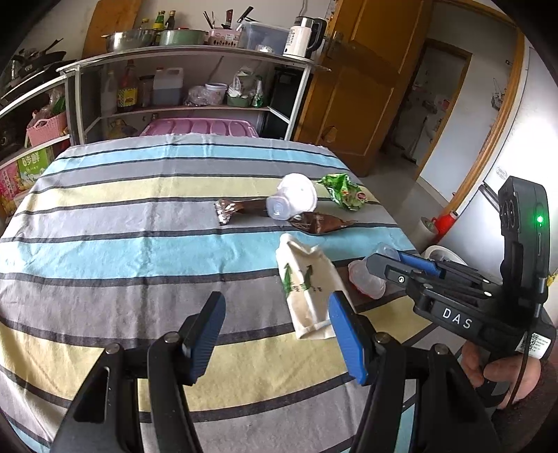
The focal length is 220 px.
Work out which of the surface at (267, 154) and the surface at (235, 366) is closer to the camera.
The surface at (235, 366).
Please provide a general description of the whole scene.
A table with a striped covering holds several crumpled wrappers and white items, with black gripper parts at the bottom and right of the view. Behind it, metal shelving carries pots, containers and other kitchen items, and a wooden door stands beside an open doorway.
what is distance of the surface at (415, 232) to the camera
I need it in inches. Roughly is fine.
37 inches.
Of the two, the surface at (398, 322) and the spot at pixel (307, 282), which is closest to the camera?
The spot at pixel (307, 282).
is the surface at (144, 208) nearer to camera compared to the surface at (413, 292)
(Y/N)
N.
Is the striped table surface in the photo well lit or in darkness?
Well lit
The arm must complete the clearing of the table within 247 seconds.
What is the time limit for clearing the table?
The time limit is 247 seconds.
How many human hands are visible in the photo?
One hand
